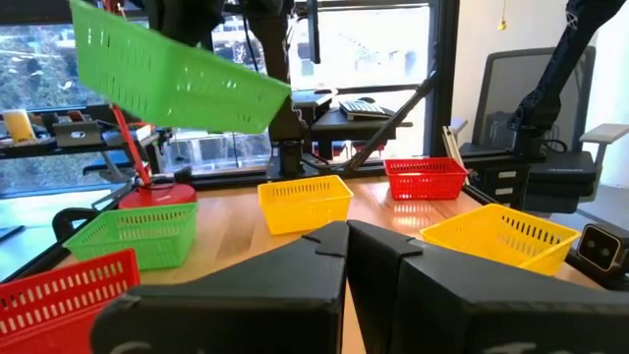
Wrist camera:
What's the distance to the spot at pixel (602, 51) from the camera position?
211.5 cm
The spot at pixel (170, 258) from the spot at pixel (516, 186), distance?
81.3 cm
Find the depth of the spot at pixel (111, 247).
42.7 cm
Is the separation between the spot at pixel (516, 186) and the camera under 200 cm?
yes
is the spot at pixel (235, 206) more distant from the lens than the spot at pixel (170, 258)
yes
